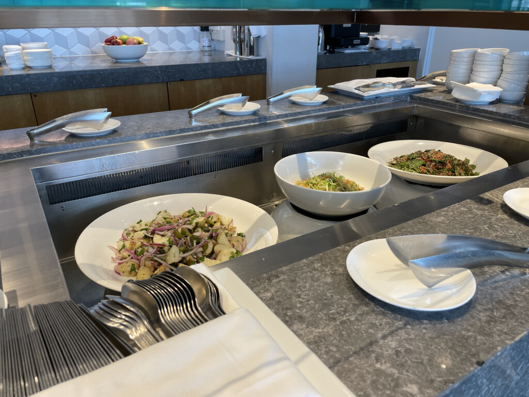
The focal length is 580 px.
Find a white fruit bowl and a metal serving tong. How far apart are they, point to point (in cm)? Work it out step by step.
White fruit bowl: at (126, 51), depth ≈ 322.4 cm
Metal serving tong: at (67, 119), depth ≈ 146.2 cm
Difference across the image ≈ 67.0 cm
Depth difference = 322.4 - 146.2 = 176.2 cm
Straight-line distance = √(difference across the image² + depth difference²) = √(67.0² + 176.2²) = 188.5 cm
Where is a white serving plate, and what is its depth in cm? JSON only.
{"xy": [148, 211], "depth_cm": 135.9}
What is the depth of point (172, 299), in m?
0.928
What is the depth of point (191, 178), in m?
1.488
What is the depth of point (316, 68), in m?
3.617
